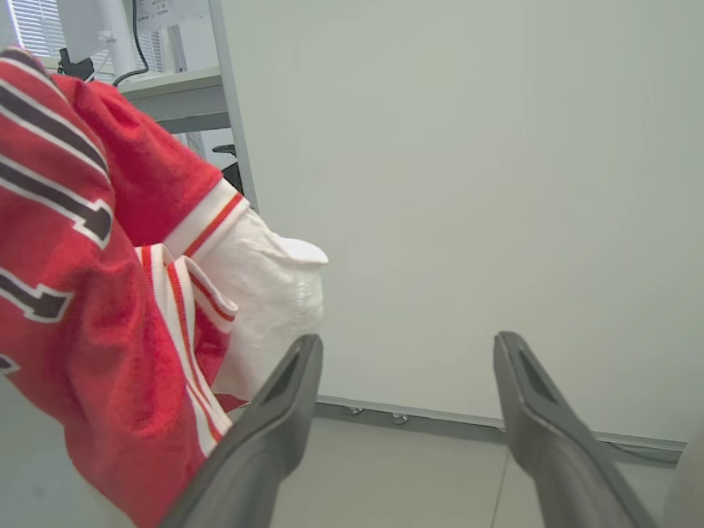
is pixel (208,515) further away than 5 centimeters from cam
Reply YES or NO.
YES

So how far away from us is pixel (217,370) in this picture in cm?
20.6

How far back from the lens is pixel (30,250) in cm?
14.1

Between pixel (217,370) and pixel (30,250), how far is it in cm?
9.1

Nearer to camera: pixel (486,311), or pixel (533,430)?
pixel (533,430)

